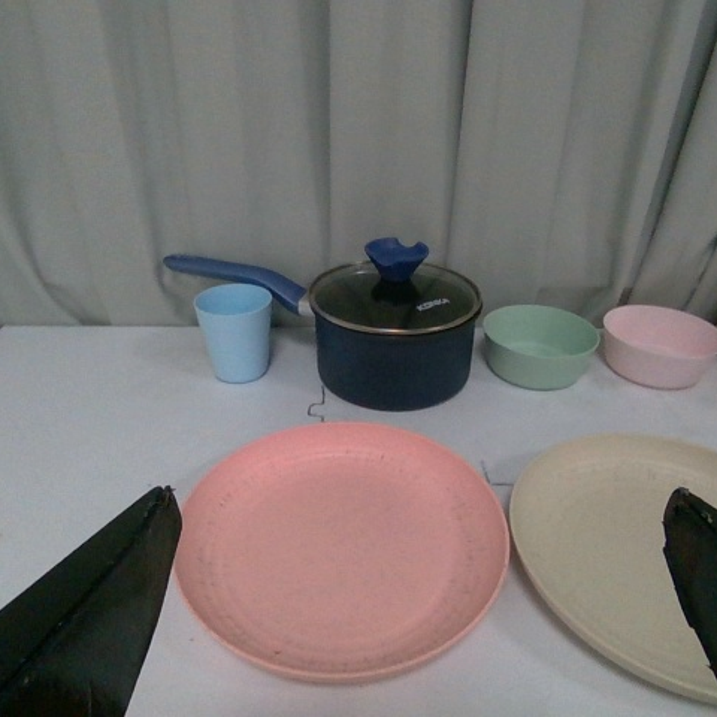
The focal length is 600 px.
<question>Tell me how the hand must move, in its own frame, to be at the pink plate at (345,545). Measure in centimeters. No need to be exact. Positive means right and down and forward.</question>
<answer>[-2, +26, +23]</answer>
